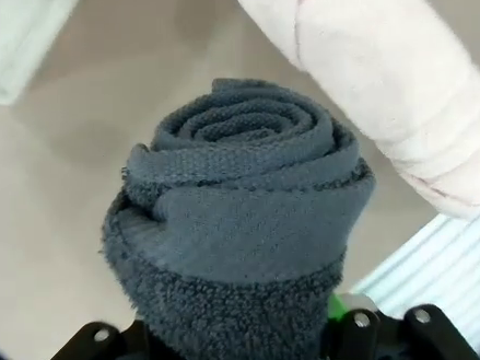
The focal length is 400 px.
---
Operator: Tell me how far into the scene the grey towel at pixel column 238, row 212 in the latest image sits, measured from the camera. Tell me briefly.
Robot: Roughly 3.4 inches from the viewpoint.
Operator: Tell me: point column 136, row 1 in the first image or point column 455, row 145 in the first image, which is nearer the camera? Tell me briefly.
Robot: Point column 455, row 145 in the first image.
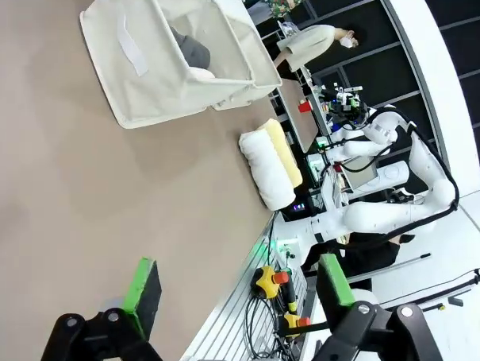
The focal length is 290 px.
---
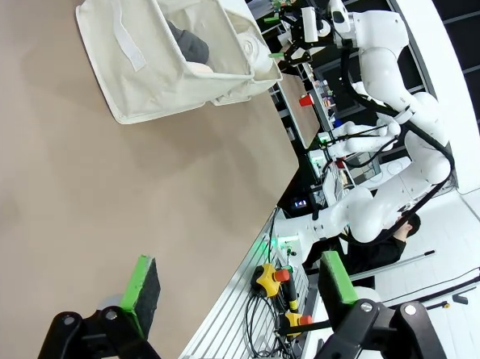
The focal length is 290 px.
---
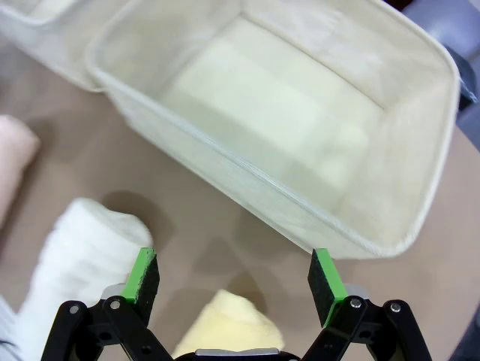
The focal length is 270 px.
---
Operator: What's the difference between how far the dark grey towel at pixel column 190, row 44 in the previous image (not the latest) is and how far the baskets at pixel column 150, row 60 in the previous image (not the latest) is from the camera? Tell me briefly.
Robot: Just about 6.8 inches.
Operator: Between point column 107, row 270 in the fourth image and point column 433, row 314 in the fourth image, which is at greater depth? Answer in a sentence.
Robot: Point column 433, row 314 in the fourth image is further.
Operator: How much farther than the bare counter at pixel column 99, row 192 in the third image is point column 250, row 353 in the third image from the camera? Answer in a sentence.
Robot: My estimate is 14.9 inches.
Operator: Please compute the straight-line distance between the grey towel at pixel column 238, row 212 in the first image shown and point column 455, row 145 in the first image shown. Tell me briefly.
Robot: Straight line: 6.8 inches.
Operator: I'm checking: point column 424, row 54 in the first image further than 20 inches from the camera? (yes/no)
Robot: no
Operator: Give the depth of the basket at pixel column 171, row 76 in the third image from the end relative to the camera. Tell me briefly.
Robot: About 13.4 inches from the camera.
